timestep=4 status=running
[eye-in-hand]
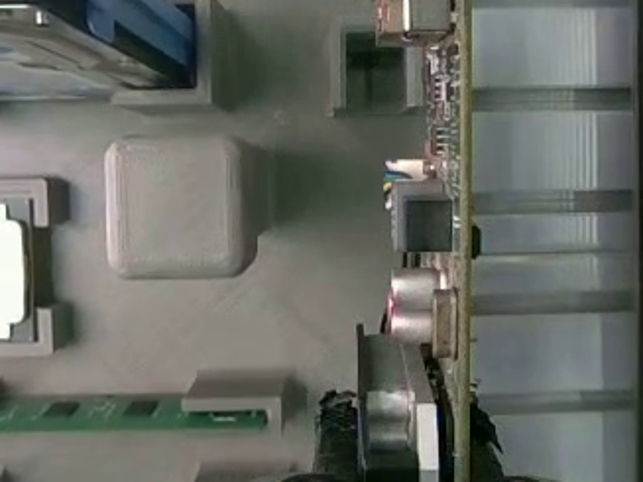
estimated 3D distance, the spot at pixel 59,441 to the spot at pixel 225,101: 146 mm.
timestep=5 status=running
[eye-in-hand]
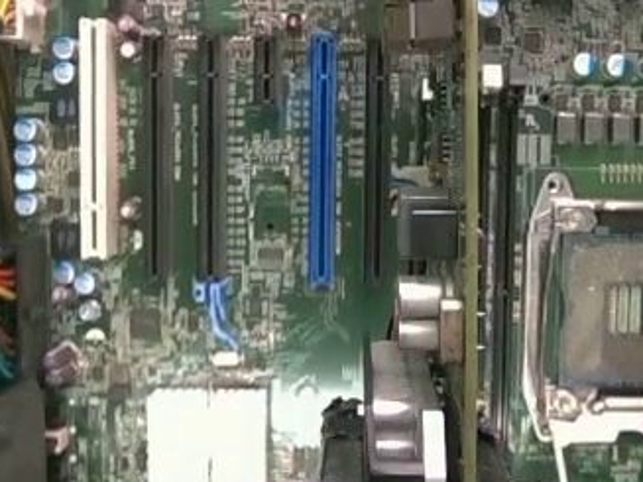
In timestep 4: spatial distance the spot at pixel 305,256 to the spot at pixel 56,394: 110 mm.
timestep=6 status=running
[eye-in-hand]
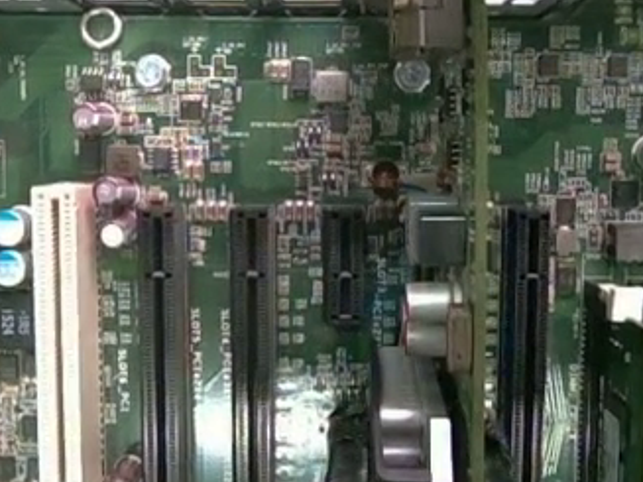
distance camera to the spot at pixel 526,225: 166 mm.
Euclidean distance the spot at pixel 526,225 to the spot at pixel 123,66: 96 mm.
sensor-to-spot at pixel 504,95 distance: 172 mm.
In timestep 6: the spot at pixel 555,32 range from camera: 170 mm.
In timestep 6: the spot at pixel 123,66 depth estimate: 174 mm.
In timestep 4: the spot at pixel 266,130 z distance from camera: 294 mm.
